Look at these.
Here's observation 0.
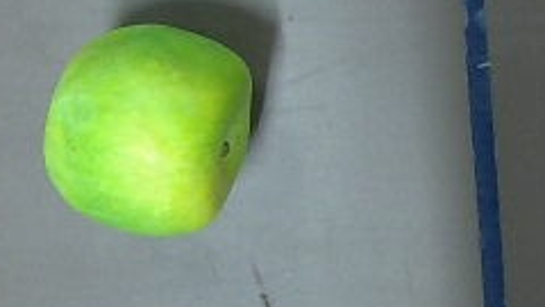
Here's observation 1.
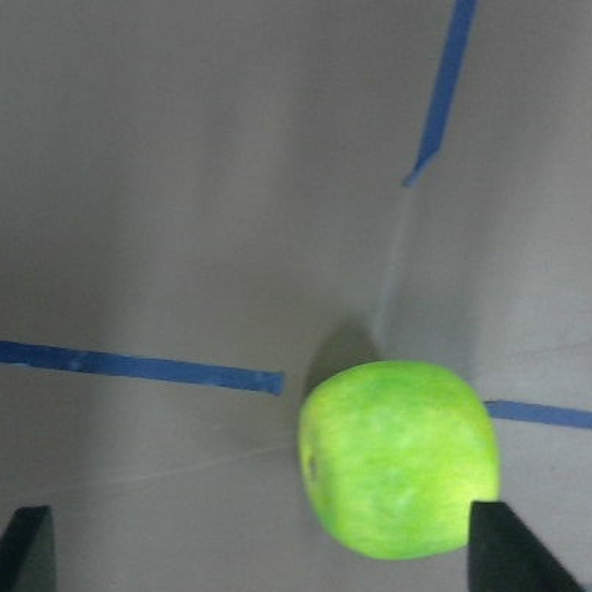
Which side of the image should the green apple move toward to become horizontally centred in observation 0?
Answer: right
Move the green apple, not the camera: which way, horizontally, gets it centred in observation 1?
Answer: left
